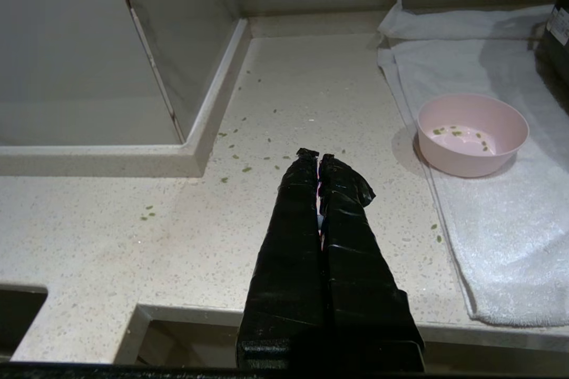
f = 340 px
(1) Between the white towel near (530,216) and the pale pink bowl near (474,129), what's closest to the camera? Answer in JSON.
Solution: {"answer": "white towel"}
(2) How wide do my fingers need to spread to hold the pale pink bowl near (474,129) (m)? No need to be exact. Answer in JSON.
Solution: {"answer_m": 0.12}
